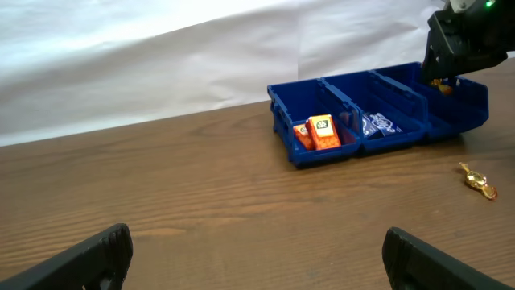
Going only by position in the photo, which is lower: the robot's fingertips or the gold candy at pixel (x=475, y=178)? the robot's fingertips
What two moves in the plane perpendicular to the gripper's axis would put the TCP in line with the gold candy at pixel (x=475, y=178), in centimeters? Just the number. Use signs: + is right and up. (26.5, -10.6)
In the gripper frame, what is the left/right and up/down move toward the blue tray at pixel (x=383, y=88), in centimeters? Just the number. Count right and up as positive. (20.1, -3.7)
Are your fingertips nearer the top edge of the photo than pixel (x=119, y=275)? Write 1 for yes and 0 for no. 1
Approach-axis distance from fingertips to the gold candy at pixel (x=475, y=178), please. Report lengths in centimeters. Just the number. 21.7
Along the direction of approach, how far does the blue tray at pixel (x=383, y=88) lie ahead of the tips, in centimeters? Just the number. 38.7
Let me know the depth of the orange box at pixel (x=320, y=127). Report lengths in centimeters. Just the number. 39.5
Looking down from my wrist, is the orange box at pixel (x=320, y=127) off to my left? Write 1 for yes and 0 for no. 0
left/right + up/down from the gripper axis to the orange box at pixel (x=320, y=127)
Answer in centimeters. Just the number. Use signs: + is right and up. (8.4, -7.8)
